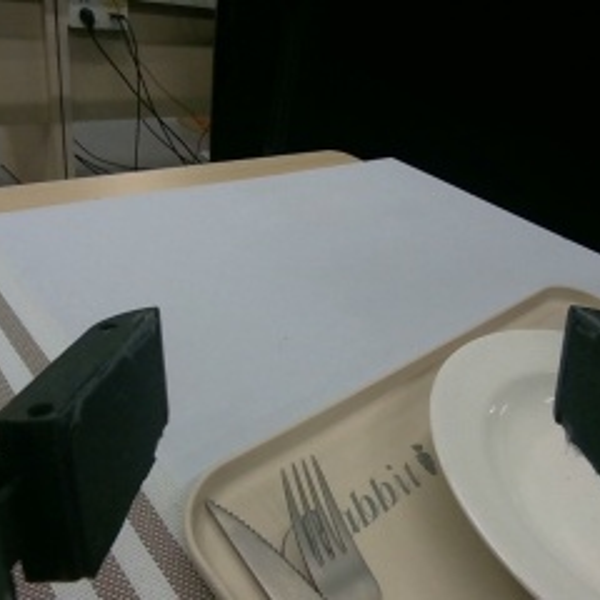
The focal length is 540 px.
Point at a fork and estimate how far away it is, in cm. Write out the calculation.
Location: (341, 571)
Edge pixels: (300, 548), (345, 526)
Apparent size = √((345 - 300)² + (548 - 526)²) = 50 px
Physical size ≈ 2.2 cm
Depth = focal length × physical size / apparent size = 540 × 2.2 / 50 = 23.8 cm
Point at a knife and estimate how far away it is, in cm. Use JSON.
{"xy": [256, 556], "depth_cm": 21.2}
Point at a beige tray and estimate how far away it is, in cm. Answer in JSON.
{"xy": [431, 561], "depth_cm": 22.7}
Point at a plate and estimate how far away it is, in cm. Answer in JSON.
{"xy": [553, 523], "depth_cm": 25.5}
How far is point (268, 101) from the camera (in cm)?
147.3
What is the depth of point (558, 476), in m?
0.282
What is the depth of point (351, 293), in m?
0.408
